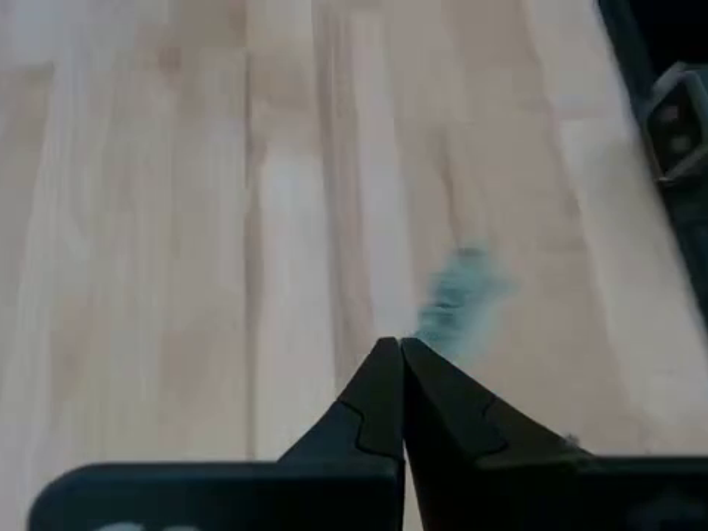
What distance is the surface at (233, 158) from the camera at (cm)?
29.6 cm
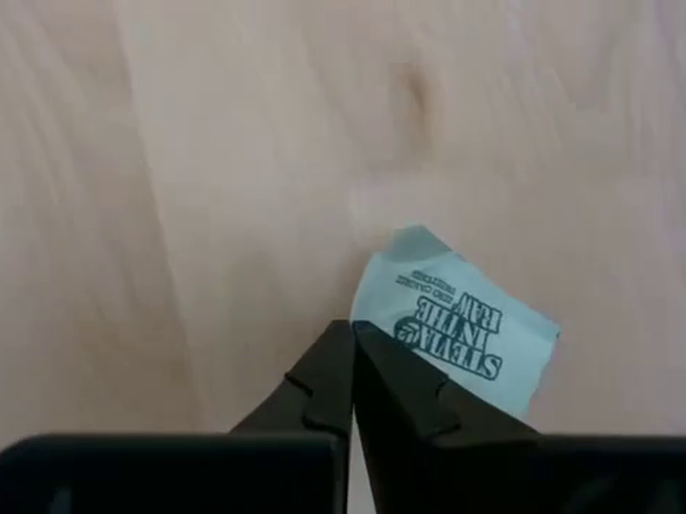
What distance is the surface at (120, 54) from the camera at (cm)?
11.2 cm
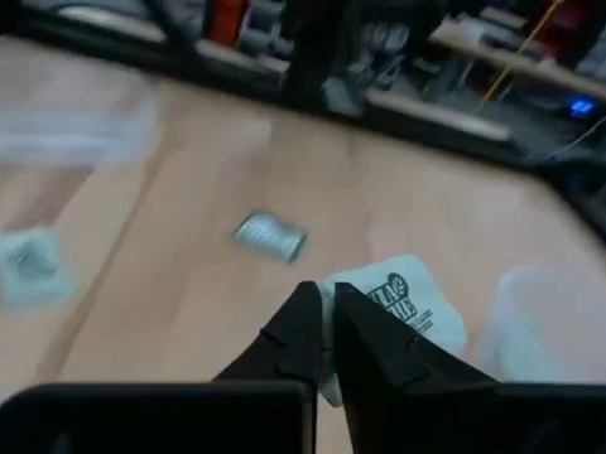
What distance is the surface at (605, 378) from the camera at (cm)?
29.8 cm
